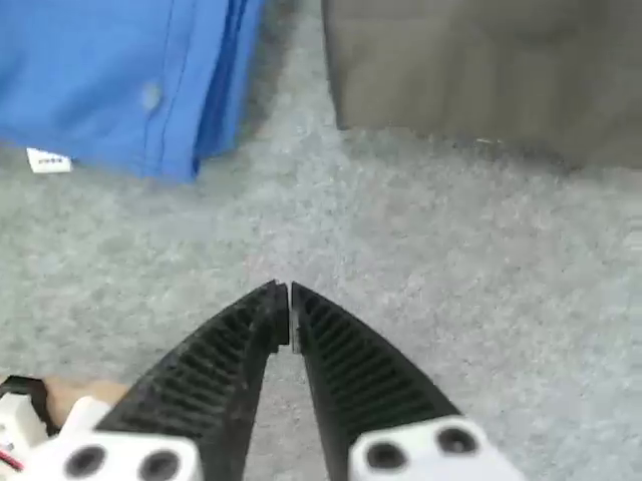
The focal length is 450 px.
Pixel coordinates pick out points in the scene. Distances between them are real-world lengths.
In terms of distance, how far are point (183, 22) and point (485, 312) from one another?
186 mm

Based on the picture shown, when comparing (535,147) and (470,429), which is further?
(535,147)

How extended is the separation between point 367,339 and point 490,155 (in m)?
0.14

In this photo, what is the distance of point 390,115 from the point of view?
17.4cm

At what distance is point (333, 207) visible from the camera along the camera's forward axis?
0.664 feet

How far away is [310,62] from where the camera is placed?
0.19 m

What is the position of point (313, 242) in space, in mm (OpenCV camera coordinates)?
(-1, 3, 205)

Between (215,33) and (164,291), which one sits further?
(164,291)

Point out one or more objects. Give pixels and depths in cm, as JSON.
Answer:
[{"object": "blue shirt", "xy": [120, 70], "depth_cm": 15.5}, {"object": "dark shirt", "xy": [482, 70], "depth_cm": 18.5}]

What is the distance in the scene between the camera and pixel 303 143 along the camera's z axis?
19.3cm

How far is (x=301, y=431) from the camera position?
0.23m

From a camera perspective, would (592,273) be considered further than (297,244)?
Yes

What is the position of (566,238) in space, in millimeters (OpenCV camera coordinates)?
(125, 2, 227)

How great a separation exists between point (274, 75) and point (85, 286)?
118 millimetres

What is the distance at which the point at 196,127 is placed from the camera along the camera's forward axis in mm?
160

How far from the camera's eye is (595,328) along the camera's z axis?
0.24 metres

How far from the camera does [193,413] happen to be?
0.09 m

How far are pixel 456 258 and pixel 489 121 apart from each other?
6.5 cm
